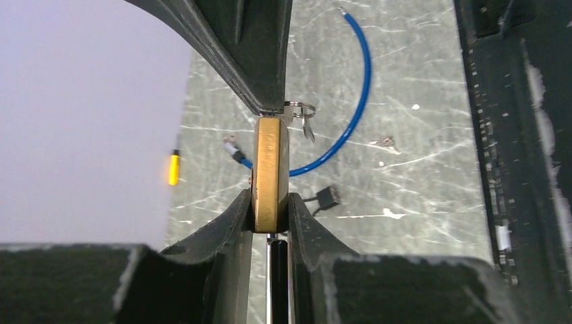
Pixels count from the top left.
Distance (pixel (229,160), pixel (206,220)) (m):
0.152
pixel (71,200) distance from lens (m):
0.603
est. distance pixel (438,88) to pixel (538,131) (m):
0.145
farther target (pixel (538,131), pixel (229,160)):
pixel (229,160)
pixel (54,138) distance from lens (m):
0.590
depth at pixel (92,237) (m):
0.626
